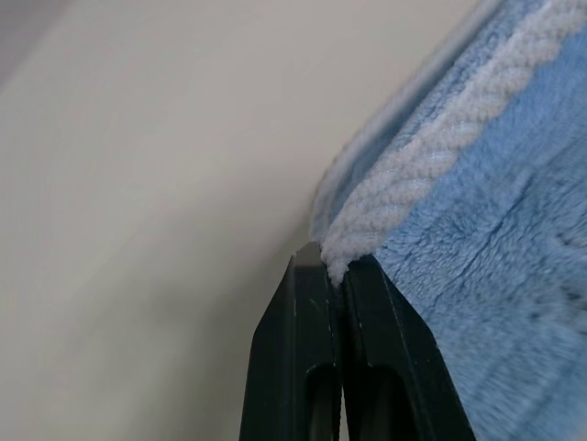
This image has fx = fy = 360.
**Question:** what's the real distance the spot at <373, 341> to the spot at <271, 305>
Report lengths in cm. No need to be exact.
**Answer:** Roughly 2 cm in a straight line.

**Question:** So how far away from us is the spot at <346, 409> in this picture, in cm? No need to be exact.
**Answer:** The depth is 7 cm.

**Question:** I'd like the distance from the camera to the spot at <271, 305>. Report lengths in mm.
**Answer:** Depth: 69 mm.

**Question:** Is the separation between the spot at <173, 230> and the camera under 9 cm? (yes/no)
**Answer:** no

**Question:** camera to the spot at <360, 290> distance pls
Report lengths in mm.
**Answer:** Its depth is about 71 mm.

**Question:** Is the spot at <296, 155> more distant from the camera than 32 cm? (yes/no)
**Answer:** no

